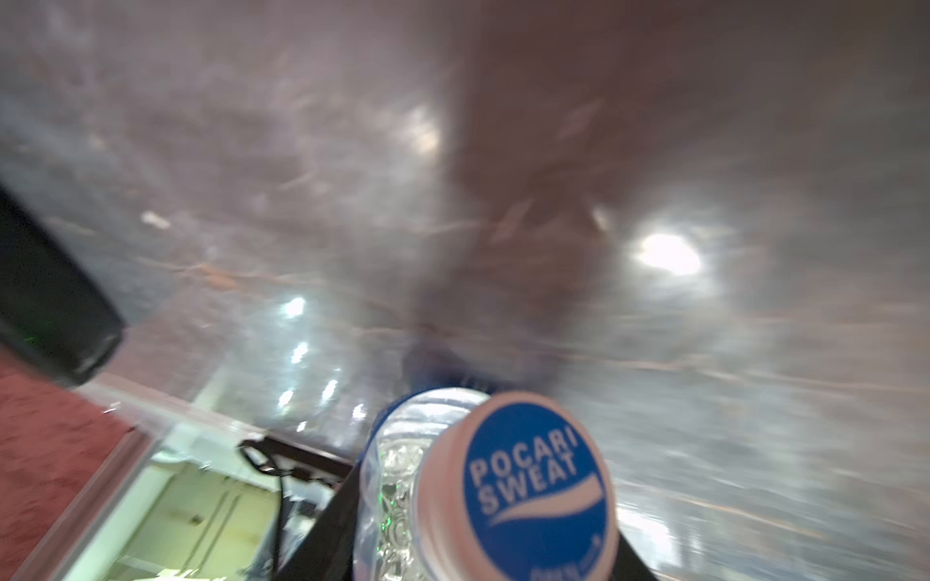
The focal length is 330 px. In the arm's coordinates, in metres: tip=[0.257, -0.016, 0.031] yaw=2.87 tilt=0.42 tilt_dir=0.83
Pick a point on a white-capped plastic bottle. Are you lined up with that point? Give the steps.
White-capped plastic bottle: at (472, 497)
Spot straight below the gripper: (474, 396)
Gap right in the picture ≈ 0.005 m
Gap up in the picture ≈ 0.044 m (measured parallel to the ground, though from here the point appears below the landing spot)
Picture right, in the arm's axes = (cos(yaw), sin(yaw)) = (cos(2.87), sin(2.87)) = (-0.963, 0.268)
Picture up, in the arm's axes = (-sin(yaw), cos(yaw)) = (-0.268, -0.963)
Move = gap right × picture right + gap up × picture up = 0.005 × (-0.963, 0.268) + 0.044 × (-0.268, -0.963) = (-0.017, -0.041) m
Goal = tip + move = (0.257, -0.016) + (-0.017, -0.041) = (0.240, -0.057) m
Length of the move = √((-0.017)² + (-0.041)²) = 0.044 m
Lined up (within 0.02 m)? 0.044 ≥ 0.02, so no
